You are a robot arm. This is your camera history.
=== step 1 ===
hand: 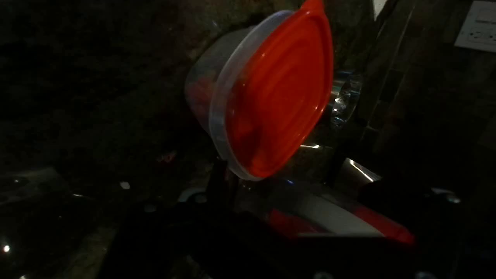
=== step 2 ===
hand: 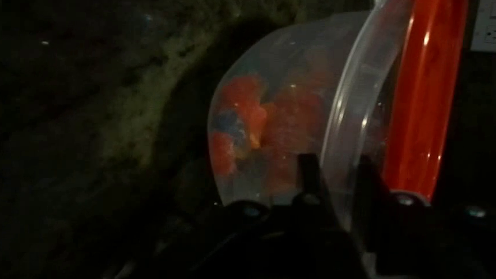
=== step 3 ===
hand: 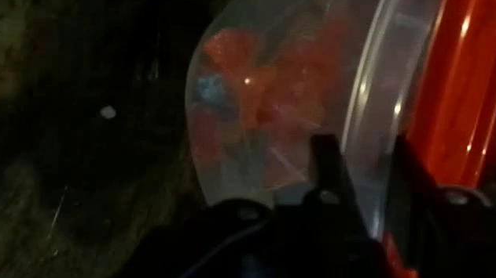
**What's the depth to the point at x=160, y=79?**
I'd say 39.8 cm.

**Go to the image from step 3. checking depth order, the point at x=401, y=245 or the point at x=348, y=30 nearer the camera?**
The point at x=401, y=245 is closer to the camera.

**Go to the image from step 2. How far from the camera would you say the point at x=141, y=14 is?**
Its depth is about 21.7 cm.

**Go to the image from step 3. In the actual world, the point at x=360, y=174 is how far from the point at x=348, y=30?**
Roughly 4.3 cm in a straight line.

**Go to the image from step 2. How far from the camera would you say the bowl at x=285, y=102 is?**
18.0 cm.

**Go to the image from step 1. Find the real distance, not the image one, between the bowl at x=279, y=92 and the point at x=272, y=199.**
Roughly 18.9 cm in a straight line.

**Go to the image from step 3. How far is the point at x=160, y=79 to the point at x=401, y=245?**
Approximately 27.9 cm.

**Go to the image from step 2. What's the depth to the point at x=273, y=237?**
Maybe 12.0 cm.

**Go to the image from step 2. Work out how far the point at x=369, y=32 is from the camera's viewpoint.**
That's 15.7 cm.

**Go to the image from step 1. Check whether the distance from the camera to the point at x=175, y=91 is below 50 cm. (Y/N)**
Y.

